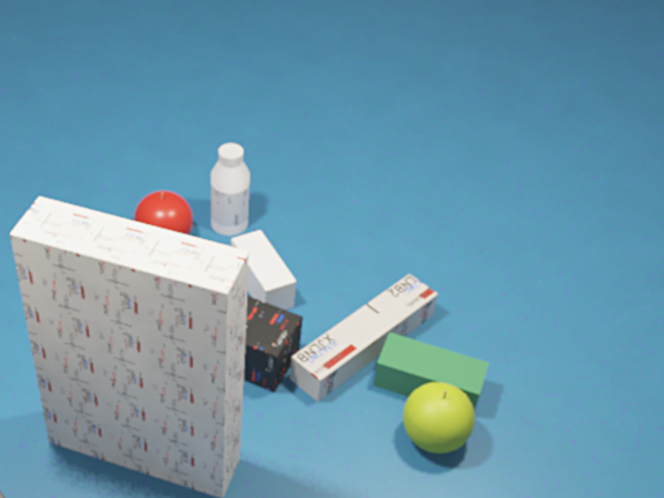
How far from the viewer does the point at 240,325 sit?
0.880 m

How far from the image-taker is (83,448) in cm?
101.9

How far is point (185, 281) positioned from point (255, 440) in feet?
1.030

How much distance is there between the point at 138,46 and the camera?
1610mm

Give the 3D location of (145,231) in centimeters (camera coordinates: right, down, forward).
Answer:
(-16.0, -1.5, 84.5)

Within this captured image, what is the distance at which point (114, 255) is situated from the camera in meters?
0.819

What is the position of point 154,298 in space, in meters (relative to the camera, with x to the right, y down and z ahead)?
(-0.150, 0.042, 0.830)

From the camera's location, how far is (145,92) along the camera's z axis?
4.976ft

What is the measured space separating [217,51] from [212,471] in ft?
2.758

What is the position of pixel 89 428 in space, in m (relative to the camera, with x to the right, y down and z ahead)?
(-0.246, 0.183, 0.990)

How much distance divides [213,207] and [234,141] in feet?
0.652

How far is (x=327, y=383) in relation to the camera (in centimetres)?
110.0

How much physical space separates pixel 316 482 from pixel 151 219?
39.6cm

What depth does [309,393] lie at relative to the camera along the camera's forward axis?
1110 millimetres

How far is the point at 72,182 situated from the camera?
134.6 cm

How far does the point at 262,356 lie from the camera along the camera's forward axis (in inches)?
42.45
